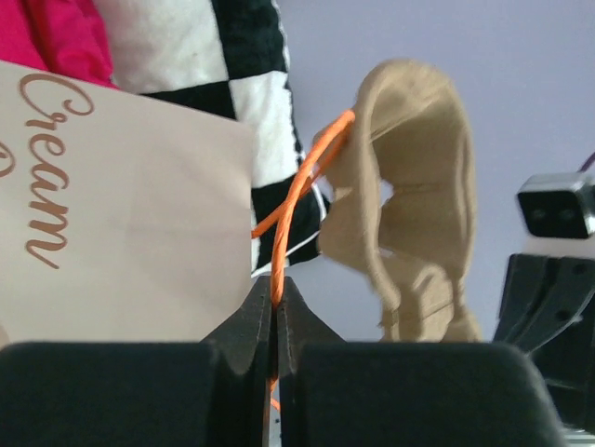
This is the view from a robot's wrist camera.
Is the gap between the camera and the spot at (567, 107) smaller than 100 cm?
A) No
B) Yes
B
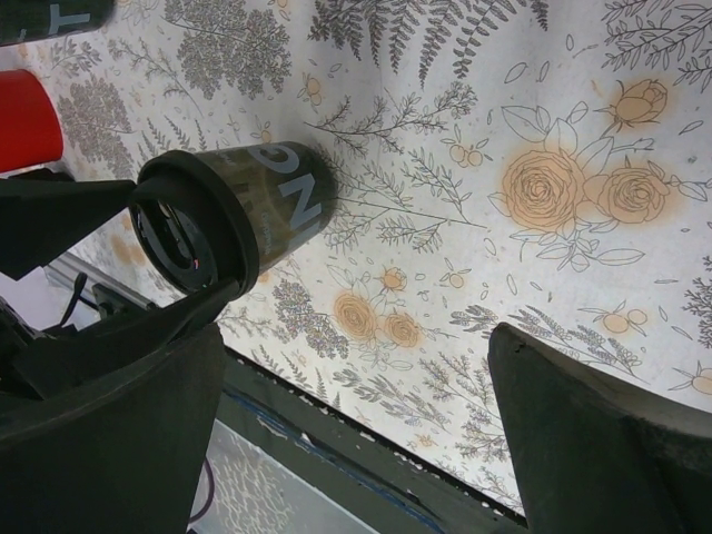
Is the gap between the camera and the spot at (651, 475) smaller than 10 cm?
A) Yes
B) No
A
